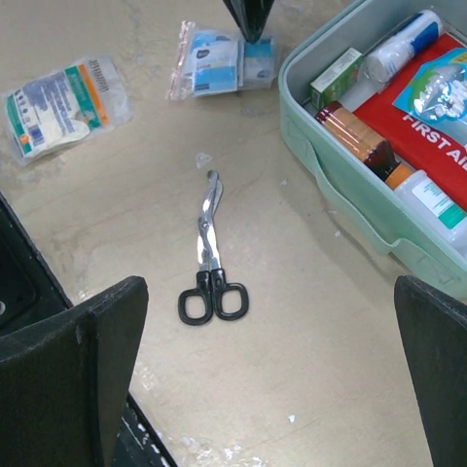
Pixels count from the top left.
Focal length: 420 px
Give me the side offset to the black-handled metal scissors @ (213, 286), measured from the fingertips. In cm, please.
left: 5.3
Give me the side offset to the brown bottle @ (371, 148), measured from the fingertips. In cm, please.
right: 8.3
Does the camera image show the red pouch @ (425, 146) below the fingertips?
no
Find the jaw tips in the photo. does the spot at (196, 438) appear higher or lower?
lower
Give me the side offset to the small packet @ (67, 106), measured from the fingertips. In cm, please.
left: 21.3
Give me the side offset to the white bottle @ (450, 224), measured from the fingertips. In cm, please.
right: 14.1
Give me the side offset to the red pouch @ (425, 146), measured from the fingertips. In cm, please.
right: 14.0
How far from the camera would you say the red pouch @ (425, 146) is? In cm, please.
38.7
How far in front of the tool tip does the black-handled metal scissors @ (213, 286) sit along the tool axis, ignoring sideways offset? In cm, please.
12.4
